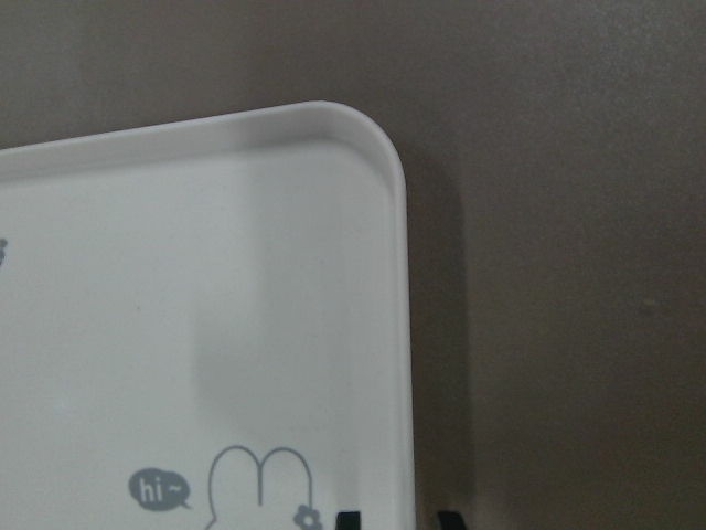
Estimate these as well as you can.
the spot at pixel column 645, row 294-to-spot at pixel column 194, row 377 depth gap - 1.8 inches.
sensor-to-spot at pixel column 528, row 186 distance - 6.5 inches.
line length the spot at pixel column 317, row 133 to the spot at pixel column 528, row 186 - 3.0 inches.
camera-to-spot at pixel column 638, row 102 distance - 6.2 inches.
the spot at pixel column 210, row 393 depth (from camera) - 7.7 inches.
depth to the spot at pixel column 585, row 163 - 6.3 inches.
